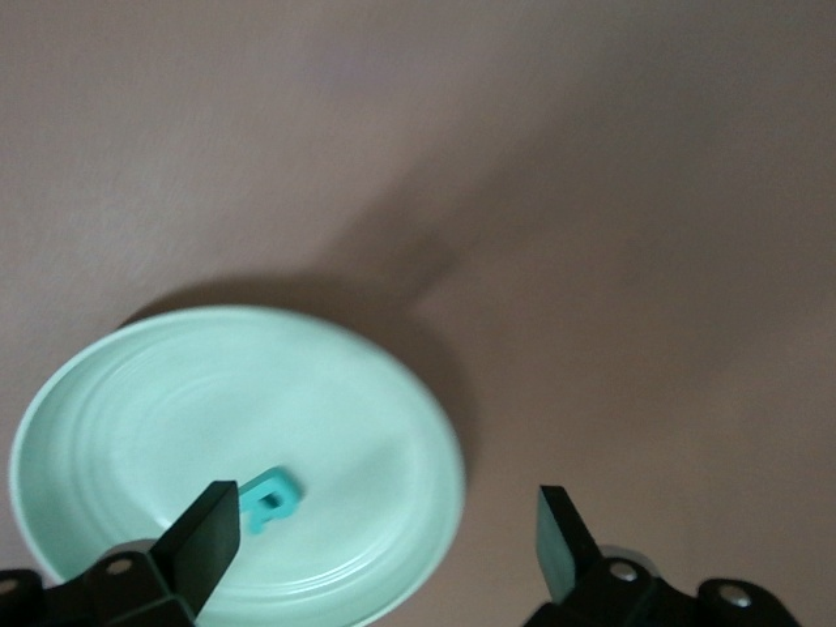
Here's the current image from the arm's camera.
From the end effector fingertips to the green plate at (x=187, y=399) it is 124 millimeters.
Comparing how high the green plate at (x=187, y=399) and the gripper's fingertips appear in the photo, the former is higher.
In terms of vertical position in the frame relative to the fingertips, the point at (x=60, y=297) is further up.
